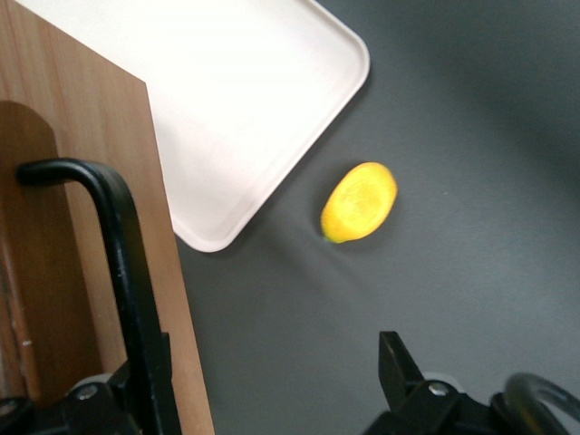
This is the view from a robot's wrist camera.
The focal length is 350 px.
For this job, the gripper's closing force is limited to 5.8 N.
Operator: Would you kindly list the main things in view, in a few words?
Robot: Yellow lemon, white tray, brown panel, black curved bars, grey surface
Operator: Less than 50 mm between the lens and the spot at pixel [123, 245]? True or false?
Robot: False.
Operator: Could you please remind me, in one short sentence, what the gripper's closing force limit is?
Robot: The gripper's closing force is limited to 5.8 N.
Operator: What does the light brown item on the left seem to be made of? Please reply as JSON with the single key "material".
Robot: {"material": "wood"}
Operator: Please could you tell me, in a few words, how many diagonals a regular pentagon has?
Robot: Five diagonals
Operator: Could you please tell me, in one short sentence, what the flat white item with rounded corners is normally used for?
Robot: It looks like a tray, which is normally used for holding or carrying things.
